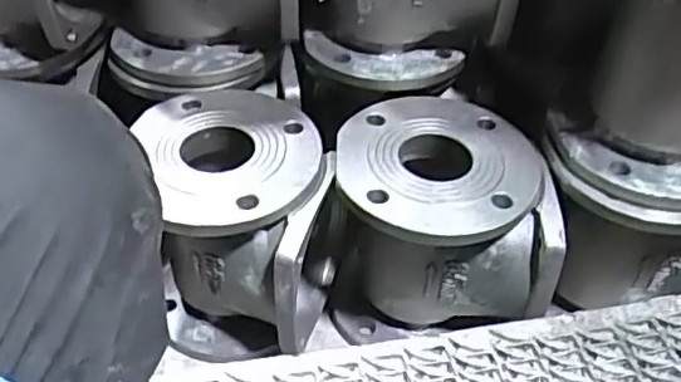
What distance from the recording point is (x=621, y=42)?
573 mm

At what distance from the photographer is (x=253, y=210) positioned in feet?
1.85

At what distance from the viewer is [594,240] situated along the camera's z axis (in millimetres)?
647

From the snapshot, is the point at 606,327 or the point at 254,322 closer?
the point at 606,327

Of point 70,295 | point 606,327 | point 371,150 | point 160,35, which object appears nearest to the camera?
point 70,295

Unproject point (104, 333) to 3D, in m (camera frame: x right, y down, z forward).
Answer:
(-0.097, 0.059, 0.292)

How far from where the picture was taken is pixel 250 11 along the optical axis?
26.58 inches

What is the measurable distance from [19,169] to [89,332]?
0.07 m

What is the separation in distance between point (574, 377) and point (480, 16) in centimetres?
33.0

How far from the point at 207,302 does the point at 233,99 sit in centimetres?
19.1

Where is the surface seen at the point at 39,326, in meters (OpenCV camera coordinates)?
(-0.114, 0.051, 0.268)

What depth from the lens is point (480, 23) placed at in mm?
640

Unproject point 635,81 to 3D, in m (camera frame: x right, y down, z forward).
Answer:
(0.235, -0.088, 0.562)

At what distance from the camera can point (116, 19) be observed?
0.71m

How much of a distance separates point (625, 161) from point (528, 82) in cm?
16.9

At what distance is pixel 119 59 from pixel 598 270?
1.624 ft

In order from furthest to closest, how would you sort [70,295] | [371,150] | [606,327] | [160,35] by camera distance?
1. [160,35]
2. [371,150]
3. [606,327]
4. [70,295]

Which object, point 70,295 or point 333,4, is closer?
point 70,295

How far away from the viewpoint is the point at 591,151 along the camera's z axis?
0.59 meters

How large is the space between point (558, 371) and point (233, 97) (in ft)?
1.23

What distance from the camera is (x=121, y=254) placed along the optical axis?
291 millimetres

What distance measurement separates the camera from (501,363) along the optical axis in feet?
1.52

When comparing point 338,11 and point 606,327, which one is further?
point 338,11
